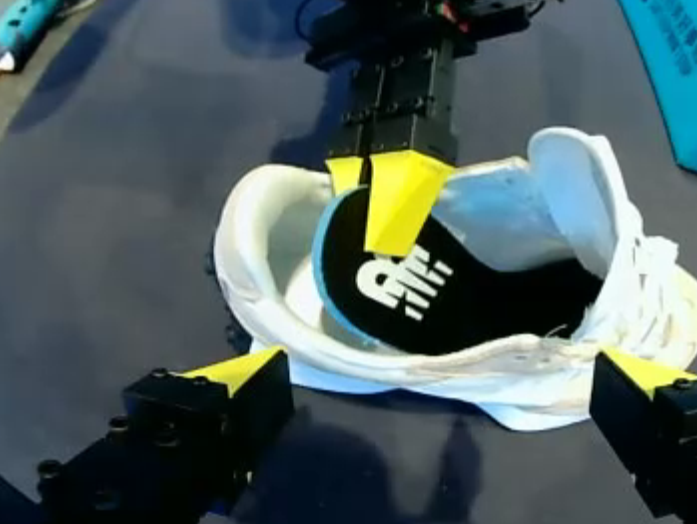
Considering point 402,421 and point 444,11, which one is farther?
point 402,421

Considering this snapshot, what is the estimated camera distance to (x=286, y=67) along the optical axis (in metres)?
0.321

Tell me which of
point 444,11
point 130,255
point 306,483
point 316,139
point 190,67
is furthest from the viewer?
point 190,67

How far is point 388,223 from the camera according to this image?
0.145 meters

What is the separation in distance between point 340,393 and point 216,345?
0.077 m

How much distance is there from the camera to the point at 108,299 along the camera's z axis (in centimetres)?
24.6

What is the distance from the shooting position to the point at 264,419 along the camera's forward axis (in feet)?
0.321

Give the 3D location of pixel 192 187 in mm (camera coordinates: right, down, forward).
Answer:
(-110, -48, 276)

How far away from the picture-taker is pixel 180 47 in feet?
1.075

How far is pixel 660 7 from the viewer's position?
12.27 inches

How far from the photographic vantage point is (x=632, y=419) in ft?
0.243

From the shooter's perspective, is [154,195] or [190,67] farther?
[190,67]

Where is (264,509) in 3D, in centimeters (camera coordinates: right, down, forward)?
(-5.4, 13.9, 20.6)

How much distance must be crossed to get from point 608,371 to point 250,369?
3.48 inches

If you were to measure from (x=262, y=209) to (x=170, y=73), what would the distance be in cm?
25.0

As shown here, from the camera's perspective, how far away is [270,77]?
31.5 centimetres

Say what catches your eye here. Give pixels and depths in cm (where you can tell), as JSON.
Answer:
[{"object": "shoe", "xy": [576, 191]}, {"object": "insole", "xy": [406, 279], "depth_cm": 16.6}]

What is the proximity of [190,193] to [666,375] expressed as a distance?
0.917 ft
